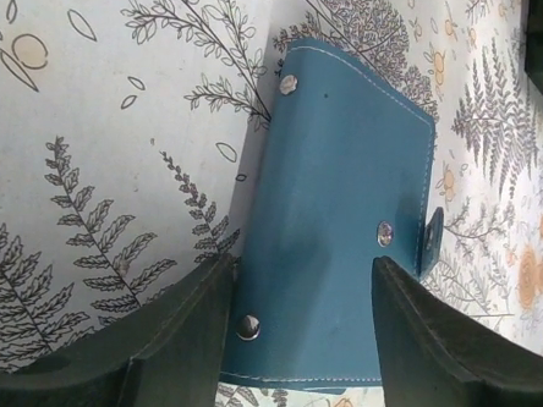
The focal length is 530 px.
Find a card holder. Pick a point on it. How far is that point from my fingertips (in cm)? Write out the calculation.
Where the fingertips would meet: pixel (301, 266), depth: about 14.9 cm
Card holder: pixel (338, 215), depth: about 16.6 cm
Forward = object depth - fingertip depth = 16.6 - 14.9 = 1.7 cm
Right of the fingertips: about 1.1 cm
Down from the fingertips: about -1.4 cm
Straight-line distance = sqrt(forward^2 + right^2 + down^2) = sqrt(1.7^2 + 1.1^2 + (-1.4)^2) = 2.5 cm
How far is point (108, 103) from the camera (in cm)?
12.4
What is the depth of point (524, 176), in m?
0.374
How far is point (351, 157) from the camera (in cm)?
17.1
